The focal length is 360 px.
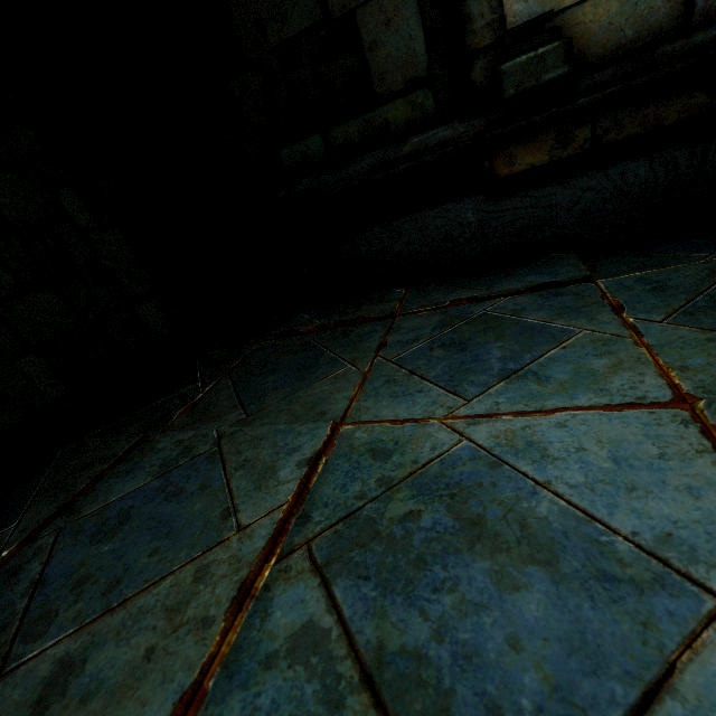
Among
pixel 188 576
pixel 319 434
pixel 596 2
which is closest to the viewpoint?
pixel 188 576

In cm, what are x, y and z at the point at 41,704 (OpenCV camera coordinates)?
(-62, 68, 71)

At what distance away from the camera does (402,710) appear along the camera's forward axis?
21.8 inches

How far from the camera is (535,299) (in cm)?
170

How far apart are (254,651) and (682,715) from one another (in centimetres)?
68

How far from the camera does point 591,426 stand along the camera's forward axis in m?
0.93

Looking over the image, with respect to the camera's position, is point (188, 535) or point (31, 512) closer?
point (188, 535)

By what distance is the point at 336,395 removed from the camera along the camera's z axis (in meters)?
1.49

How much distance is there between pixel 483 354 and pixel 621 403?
0.51 m

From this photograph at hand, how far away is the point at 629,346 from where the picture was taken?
1.17 meters

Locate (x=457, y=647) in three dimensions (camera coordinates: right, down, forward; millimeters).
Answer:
(167, 488, 604)

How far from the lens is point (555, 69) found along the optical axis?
5.56ft

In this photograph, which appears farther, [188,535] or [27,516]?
[27,516]

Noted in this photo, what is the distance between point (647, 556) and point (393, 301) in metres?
1.77

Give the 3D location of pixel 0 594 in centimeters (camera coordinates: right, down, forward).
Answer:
(-102, 67, 102)

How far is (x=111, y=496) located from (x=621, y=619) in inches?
59.0

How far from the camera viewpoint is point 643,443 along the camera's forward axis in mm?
834

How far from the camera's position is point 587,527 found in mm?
708

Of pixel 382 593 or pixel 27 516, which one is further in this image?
pixel 27 516

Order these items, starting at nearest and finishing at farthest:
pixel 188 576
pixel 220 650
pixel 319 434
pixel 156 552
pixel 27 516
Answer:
pixel 220 650 → pixel 188 576 → pixel 156 552 → pixel 319 434 → pixel 27 516

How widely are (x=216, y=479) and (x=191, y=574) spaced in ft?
1.12

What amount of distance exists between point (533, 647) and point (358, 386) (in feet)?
3.36

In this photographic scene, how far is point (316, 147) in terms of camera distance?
2441 mm
